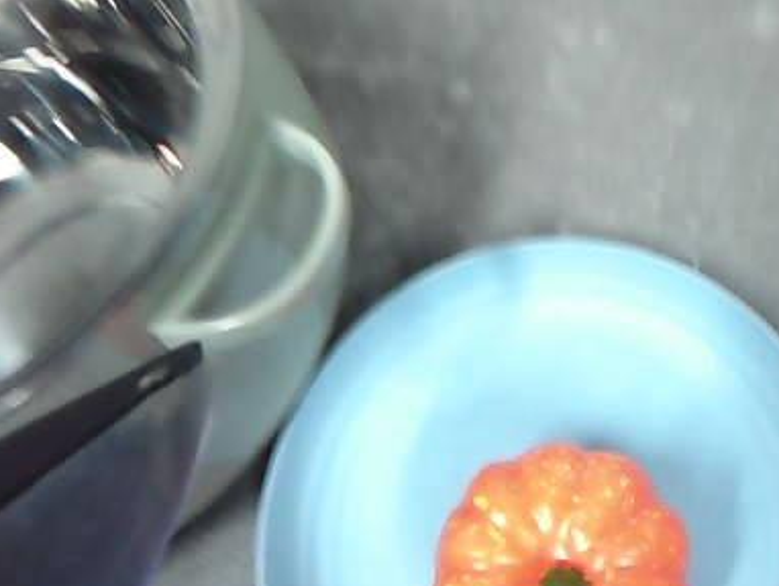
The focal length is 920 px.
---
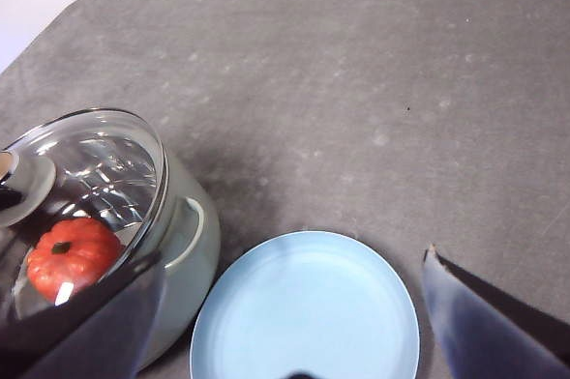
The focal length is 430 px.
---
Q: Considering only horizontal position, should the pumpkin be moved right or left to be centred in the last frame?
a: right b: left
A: a
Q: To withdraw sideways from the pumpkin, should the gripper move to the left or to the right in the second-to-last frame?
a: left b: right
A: a
